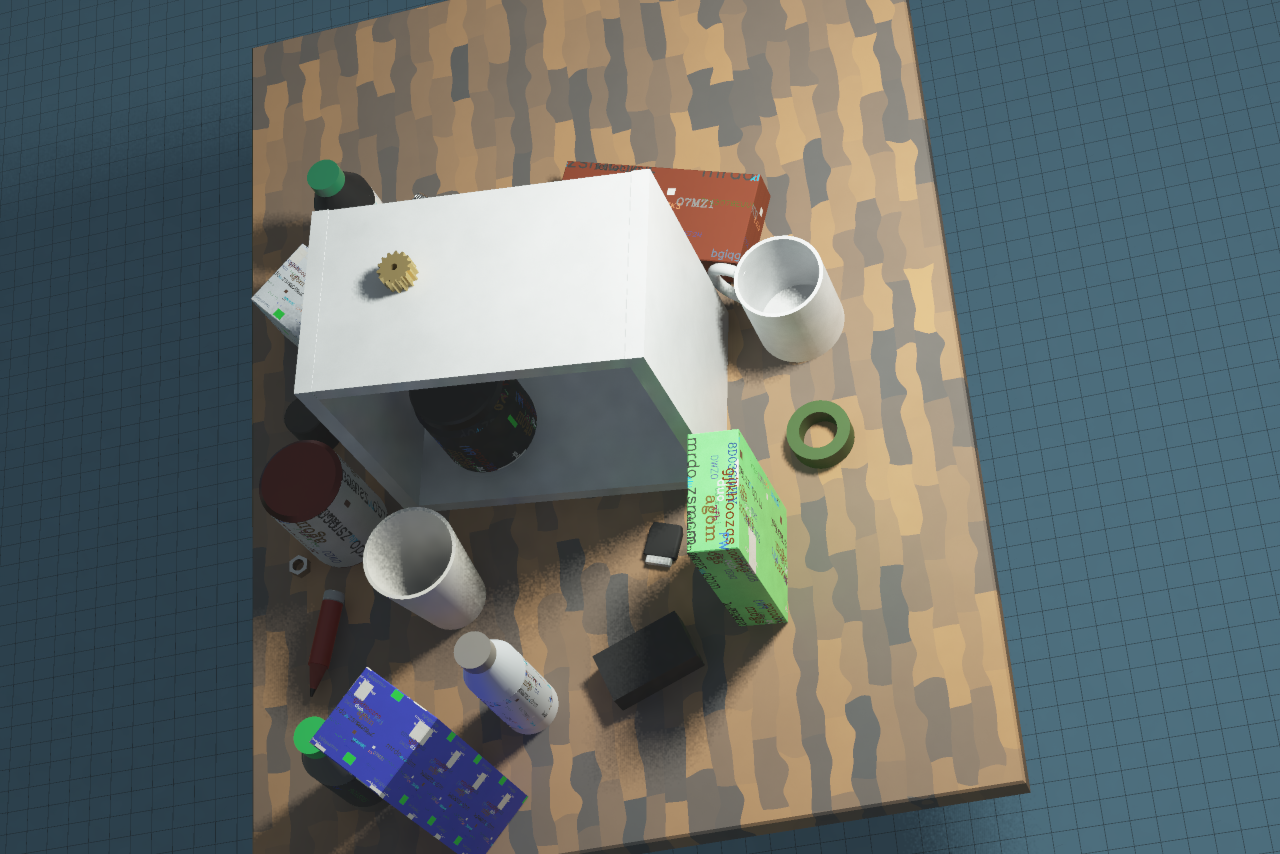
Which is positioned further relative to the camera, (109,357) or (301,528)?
(109,357)

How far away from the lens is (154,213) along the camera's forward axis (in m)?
3.344

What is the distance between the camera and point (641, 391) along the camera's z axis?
6.556ft

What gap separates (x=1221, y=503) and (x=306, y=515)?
1.228 m

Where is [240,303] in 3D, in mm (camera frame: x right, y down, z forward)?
(-545, -169, 3236)

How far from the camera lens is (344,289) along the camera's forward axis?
6.060 feet

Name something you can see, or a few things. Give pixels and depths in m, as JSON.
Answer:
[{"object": "marker", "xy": [324, 636], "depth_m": 1.983}, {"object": "box", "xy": [418, 765], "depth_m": 1.724}]

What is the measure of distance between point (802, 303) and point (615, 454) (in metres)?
0.207

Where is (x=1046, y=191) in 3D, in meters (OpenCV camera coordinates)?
(0.507, -0.293, 2.955)

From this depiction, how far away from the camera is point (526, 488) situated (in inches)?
78.37

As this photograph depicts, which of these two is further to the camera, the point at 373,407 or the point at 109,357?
the point at 109,357

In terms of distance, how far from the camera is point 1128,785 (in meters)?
2.616

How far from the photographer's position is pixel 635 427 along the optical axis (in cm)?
198.5

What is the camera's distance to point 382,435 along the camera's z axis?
6.392ft

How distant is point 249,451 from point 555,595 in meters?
1.260

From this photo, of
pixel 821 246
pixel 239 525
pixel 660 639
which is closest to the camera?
pixel 660 639

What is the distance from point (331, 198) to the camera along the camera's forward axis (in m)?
2.047

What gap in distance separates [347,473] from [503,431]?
13.3 centimetres
